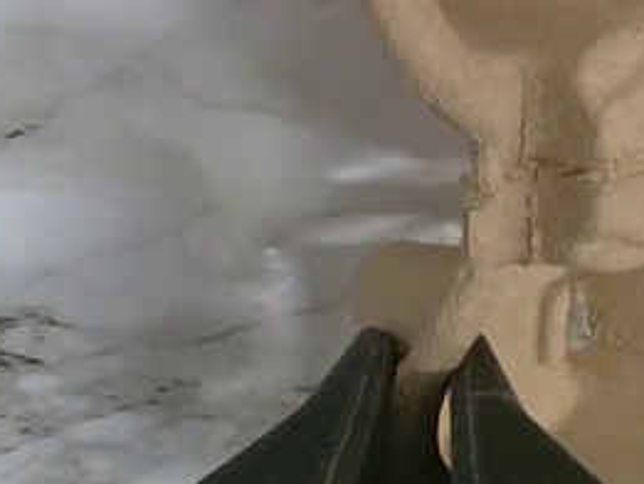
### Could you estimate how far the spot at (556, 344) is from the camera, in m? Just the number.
0.195

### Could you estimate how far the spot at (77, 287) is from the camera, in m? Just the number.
0.182

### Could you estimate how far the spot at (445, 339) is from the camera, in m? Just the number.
0.125

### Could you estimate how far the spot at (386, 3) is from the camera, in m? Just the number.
0.104

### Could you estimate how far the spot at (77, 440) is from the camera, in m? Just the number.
0.191

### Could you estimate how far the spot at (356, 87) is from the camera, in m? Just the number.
0.190

